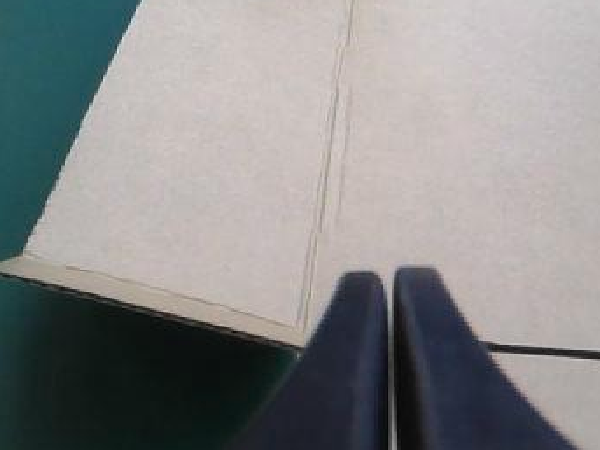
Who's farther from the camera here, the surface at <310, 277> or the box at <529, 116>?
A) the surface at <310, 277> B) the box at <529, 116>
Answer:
B)
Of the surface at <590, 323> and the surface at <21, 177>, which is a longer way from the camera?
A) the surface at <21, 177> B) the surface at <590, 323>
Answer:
A)
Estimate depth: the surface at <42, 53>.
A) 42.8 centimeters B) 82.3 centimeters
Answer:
A)
